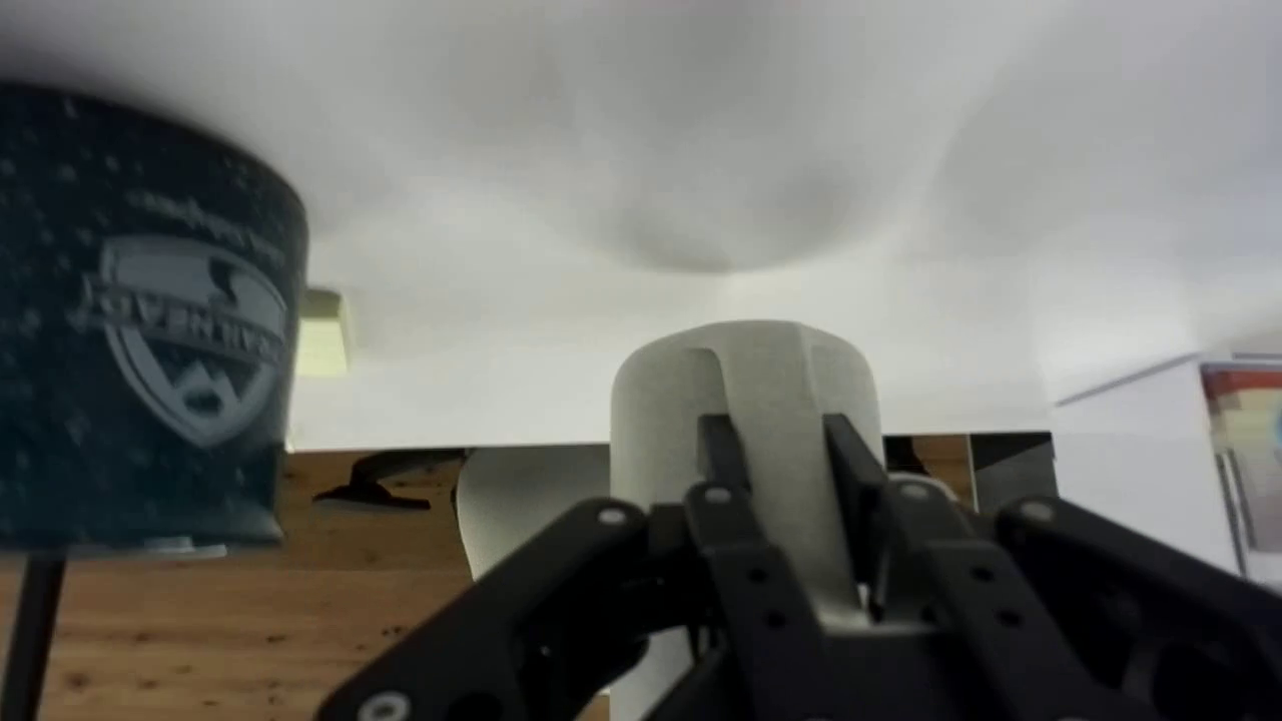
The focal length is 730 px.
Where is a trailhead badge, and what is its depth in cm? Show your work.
Pixel: (188, 311)
Endpoints: (127, 382), (247, 262)
Apparent size = sqrt((247 - 127)**2 + (382 - 262)**2) = 170 px
Actual size ~ 3.7 cm
Depth = focal length * actual size / apparent size = 730 * 3.7 / 170 = 15.9 cm
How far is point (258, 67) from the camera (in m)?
0.144
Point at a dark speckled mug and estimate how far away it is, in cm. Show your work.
Pixel: (153, 226)
Endpoints: (153, 118), (153, 548)
Apparent size = 548 - 118 = 430 px
Actual size ~ 8.9 cm
Depth = focal length * actual size / apparent size = 730 * 8.9 / 430 = 15.1 cm
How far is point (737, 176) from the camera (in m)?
0.186
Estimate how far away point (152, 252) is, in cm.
15.0
